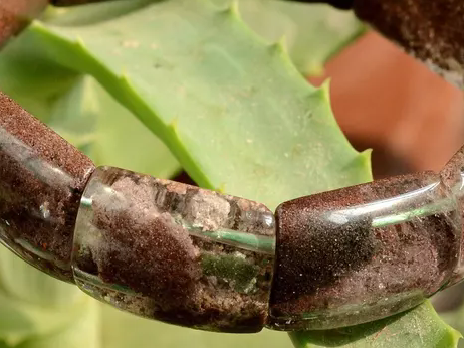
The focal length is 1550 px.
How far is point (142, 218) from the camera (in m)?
0.148
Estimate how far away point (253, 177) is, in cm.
16.1
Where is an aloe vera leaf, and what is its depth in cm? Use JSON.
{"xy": [276, 173], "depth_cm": 16.2}
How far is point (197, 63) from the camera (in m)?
0.172
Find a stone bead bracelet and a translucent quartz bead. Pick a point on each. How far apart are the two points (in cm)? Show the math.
Stone bead bracelet: at (210, 226), depth ~ 14.8 cm
Translucent quartz bead: at (174, 251), depth ~ 14.7 cm
Difference in the image plane ~ 0.4 cm
Depth difference = 14.8 - 14.7 = 0.1 cm
Distance = sqrt(difference in the image plane**2 + depth difference**2) = sqrt(0.4**2 + 0.1**2) = 0.4 cm
